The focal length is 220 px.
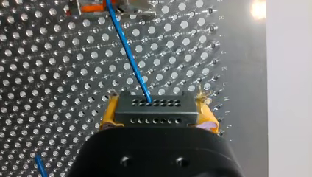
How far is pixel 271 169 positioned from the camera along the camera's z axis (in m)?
0.315

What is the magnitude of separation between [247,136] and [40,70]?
296mm

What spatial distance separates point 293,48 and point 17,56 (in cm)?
35.7

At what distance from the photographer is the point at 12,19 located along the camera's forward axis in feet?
0.940

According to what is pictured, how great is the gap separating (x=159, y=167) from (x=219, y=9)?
23.1cm

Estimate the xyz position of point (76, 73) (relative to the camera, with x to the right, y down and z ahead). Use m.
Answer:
(-0.107, -0.024, 0.299)

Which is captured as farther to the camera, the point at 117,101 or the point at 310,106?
the point at 310,106

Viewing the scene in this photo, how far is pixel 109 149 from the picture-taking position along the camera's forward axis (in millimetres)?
78

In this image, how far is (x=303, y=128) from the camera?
29.6cm

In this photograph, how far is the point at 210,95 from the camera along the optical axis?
0.943ft

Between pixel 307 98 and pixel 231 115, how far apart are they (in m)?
0.098

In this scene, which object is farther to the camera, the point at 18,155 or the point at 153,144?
the point at 18,155

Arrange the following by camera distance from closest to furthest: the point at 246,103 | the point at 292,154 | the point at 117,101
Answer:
the point at 117,101
the point at 246,103
the point at 292,154

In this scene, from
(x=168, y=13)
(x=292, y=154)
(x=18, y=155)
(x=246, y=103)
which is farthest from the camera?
(x=18, y=155)

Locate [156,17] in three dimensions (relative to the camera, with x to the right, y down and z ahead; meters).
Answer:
(0.001, -0.089, 0.266)

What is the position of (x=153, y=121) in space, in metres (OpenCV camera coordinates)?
(-0.001, 0.016, 0.117)

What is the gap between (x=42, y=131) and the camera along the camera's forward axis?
33.5 centimetres

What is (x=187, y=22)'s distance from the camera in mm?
263

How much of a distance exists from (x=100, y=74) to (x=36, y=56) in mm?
91

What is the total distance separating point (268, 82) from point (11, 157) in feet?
1.324

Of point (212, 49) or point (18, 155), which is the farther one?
point (18, 155)

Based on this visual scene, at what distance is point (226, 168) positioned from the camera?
70mm

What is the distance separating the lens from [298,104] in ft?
0.940
